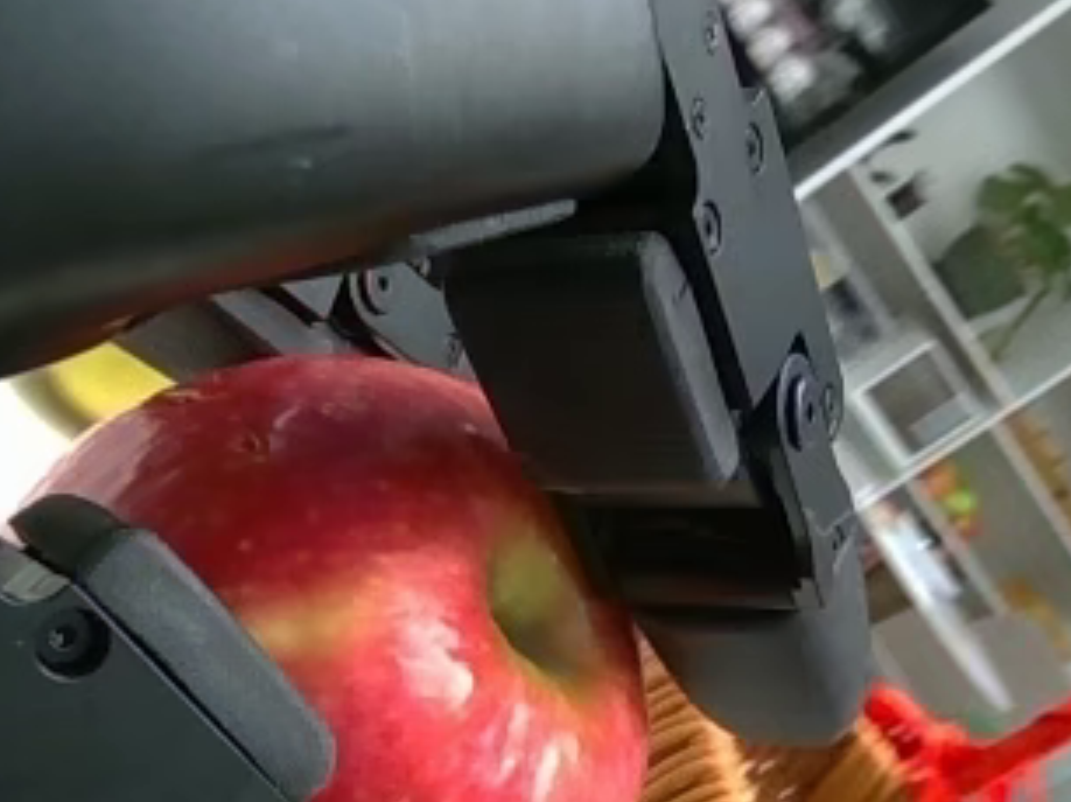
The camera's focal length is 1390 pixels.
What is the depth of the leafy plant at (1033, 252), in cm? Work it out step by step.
Actual size: about 39.0 cm
Edges: (981, 186), (1068, 296)
Size in the image = sqrt((1068 - 981)^2 + (296 - 186)^2) = 140 px
Distance = focal length * actual size / size in the image = 1390 * 39.0 / 140 = 387.2 cm
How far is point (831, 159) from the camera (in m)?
3.418
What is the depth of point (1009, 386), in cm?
373.8
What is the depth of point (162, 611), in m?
0.095
